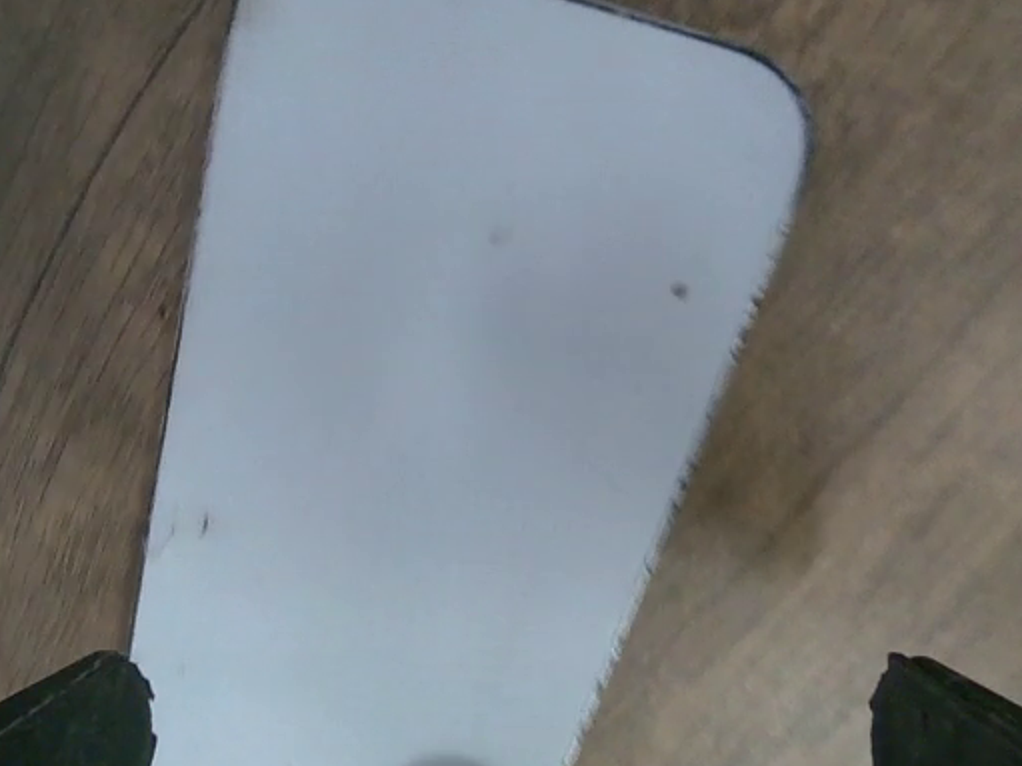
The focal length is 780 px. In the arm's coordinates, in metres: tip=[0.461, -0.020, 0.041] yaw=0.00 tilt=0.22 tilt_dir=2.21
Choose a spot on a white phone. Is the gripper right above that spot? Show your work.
White phone: at (499, 199)
Where the gripper would land: (527, 628)
Error right in the picture: about -0.004 m
Error up in the picture: about 0.060 m
Picture right, in the arm's axes = (cos(yaw), sin(yaw)) = (cos(0.00), sin(0.00)) = (1.000, 0.000)
Picture up, in the arm's axes = (-sin(yaw), cos(yaw)) = (0.000, 1.000)
Move = error right * picture right + error up * picture up = -0.004 * (1.000, 0.000) + 0.060 * (0.000, 1.000) = (-0.004, 0.060) m
Goal = tip + move = (0.461, -0.020) + (-0.004, 0.060) = (0.457, 0.040) m
Length of the move = sqrt((-0.004)^2 + 0.060^2) = 0.060 m
Lined up (within 0.02 m)? 0.060 >= 0.02, so no
